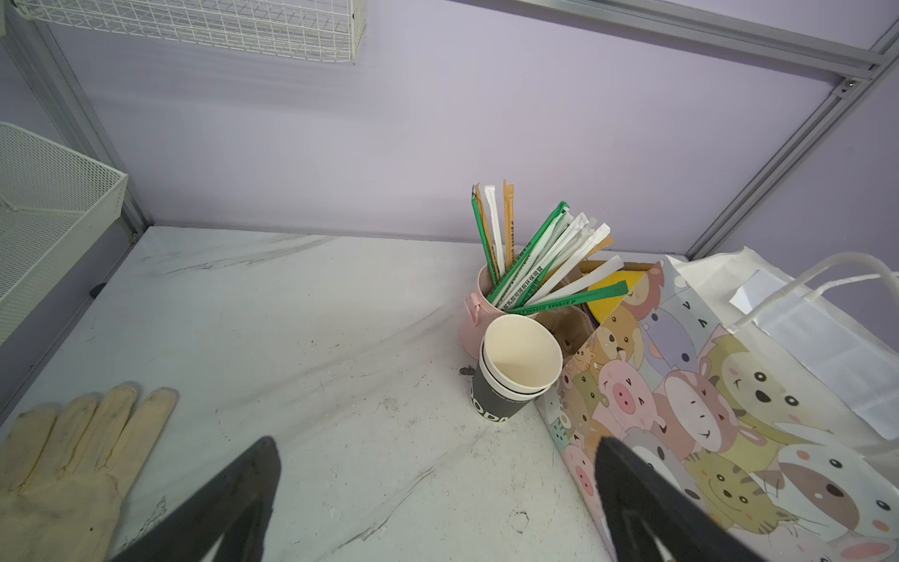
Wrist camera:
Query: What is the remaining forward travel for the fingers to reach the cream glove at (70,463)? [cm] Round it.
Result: 15
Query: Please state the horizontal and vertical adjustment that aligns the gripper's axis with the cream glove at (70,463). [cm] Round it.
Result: left: 37, down: 21
